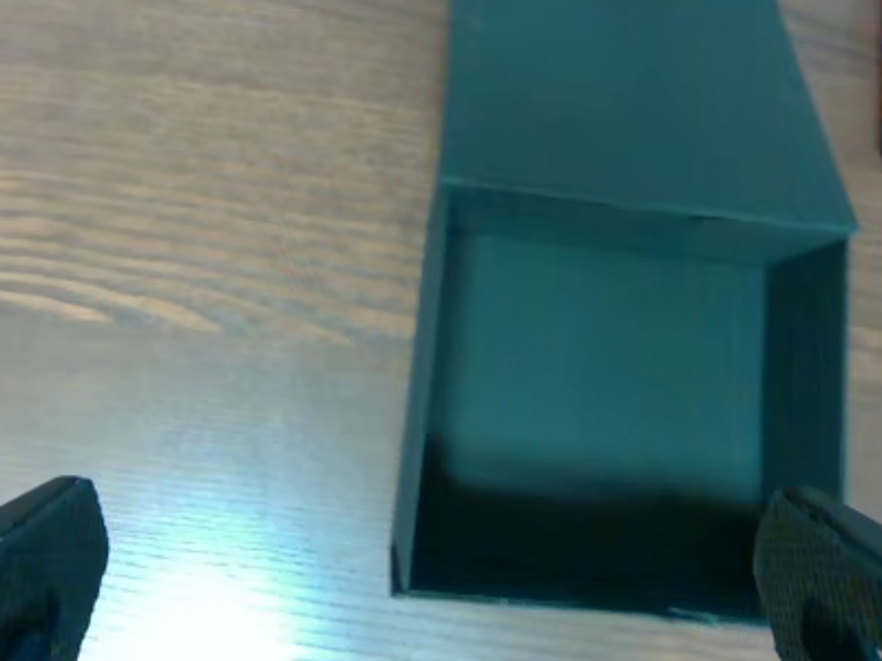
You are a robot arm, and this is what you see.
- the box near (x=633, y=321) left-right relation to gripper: right
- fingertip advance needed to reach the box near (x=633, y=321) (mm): 279
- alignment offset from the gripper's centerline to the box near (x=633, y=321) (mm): right 117 / down 134
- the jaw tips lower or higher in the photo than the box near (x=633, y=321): lower
